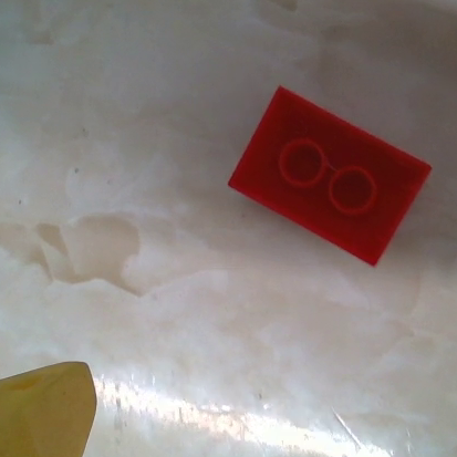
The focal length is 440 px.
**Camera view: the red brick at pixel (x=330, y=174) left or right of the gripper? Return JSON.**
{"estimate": "right"}

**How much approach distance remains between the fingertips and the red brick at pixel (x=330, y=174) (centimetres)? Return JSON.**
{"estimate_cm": 4.7}

